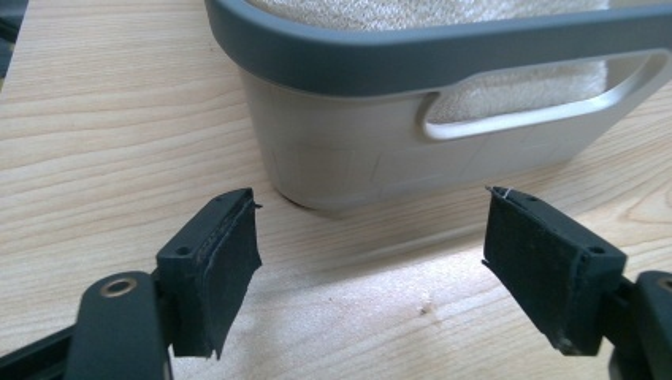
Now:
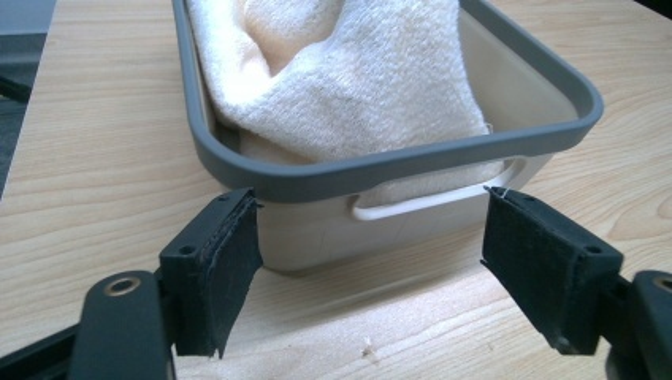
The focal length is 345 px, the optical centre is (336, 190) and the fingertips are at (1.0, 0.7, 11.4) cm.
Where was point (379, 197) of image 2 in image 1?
[457, 107]
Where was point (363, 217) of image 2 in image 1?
[434, 135]
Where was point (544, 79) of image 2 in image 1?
out of view
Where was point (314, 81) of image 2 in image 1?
out of view
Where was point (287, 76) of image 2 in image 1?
out of view
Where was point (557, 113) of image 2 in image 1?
out of view
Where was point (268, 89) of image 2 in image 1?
out of view
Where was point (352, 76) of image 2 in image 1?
out of view
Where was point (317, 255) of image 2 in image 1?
[364, 190]
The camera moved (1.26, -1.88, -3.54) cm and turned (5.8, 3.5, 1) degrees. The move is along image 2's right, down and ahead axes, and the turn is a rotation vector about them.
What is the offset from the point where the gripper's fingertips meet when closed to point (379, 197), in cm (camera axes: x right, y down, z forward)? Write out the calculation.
Same point in image 1: (457, 107)
Lens distortion: small
Corrected for the turn = (457, 107) rotated by (-5.8, -3.5, -1) degrees = (431, 143)
Shift in y = 143 - 197 = -54 px
Pixels from centre = 143 - 190 = -47 px
Depth = (focal length × move down - pixels from centre × move ahead) / shift = (345 × (-1.88) - (-47) × (-3.54)) / (-54) = (-648.6 - 166.38) / (-54) = -814.98 / (-54) = 15.1 cm
Right of the camera = (x - centre x) × depth / focal length = (379 - 336) × 15.1 / 345 = 1.9 cm
Down from the camera = (y - centre y) × depth / focal length = (197 - 190) × 15.1 / 345 = 0.3 cm
Offset = (right, down, depth) - fingertips = (1.9, 0.3, 15.1) - (1.0, 0.7, 11.4) = (0.9, -0.4, 3.7) cm
Between the fingers? no
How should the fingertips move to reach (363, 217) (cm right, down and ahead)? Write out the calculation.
Same point in image 1: (434, 135)
Lens distortion: small
Corrected for the turn = (434, 135) rotated by (-5.8, -3.5, -1) degrees = (410, 169)
Shift in y = 169 - 217 = -48 px
Pixels from centre = 169 - 190 = -21 px
Depth = (focal length × move down - pixels from centre × move ahead) / shift = (345 × (-1.88) - (-21) × (-3.54)) / (-48) = (-648.6 - 74.34) / (-48) = -722.94 / (-48) = 15.1 cm
Right of the camera = (x - centre x) × depth / focal length = (363 - 336) × 15.1 / 345 = 1.2 cm
Down from the camera = (y - centre y) × depth / focal length = (217 - 190) × 15.1 / 345 = 1.2 cm
Offset = (right, down, depth) - fingertips = (1.2, 1.2, 15.1) - (1.0, 0.7, 11.4) = (0.2, 0.5, 3.7) cm
Between the fingers? no
